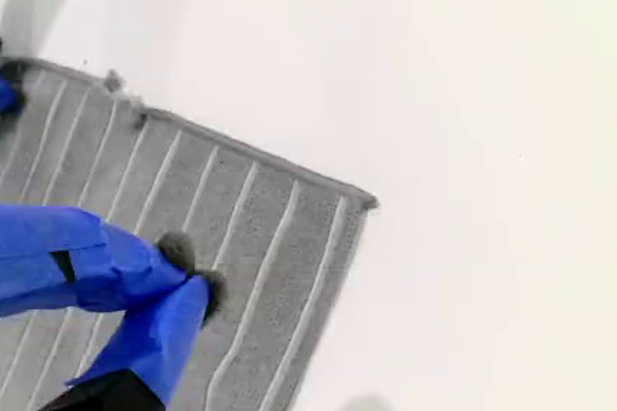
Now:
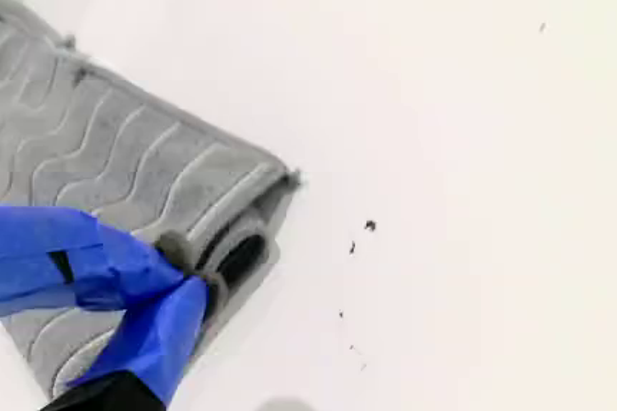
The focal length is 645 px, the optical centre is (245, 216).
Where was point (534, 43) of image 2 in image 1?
out of view
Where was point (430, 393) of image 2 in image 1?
out of view
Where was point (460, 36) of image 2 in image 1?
out of view
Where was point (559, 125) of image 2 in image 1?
out of view
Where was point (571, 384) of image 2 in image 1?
out of view
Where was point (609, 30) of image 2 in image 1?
out of view
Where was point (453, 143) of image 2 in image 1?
out of view
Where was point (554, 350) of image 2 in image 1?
out of view
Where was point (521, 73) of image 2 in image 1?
out of view
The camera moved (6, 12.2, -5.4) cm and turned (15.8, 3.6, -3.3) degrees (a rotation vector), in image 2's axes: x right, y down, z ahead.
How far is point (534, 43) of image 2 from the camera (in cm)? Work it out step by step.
In image 1: out of view, so can't triangulate
Depth ≈ 19.3 cm
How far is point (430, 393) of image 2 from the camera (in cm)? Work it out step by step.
In image 1: out of view, so can't triangulate
Depth ≈ 15.9 cm
